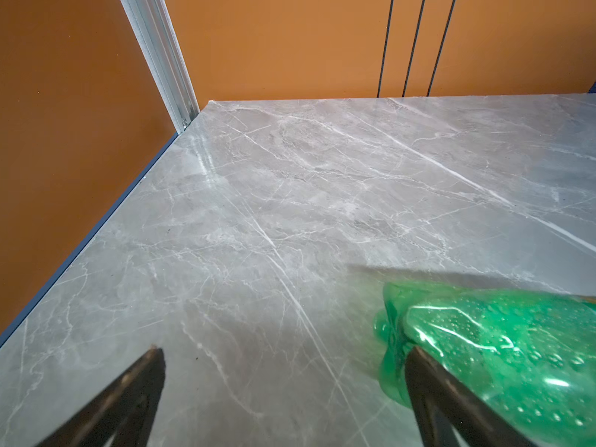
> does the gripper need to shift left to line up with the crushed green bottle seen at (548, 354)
Nope
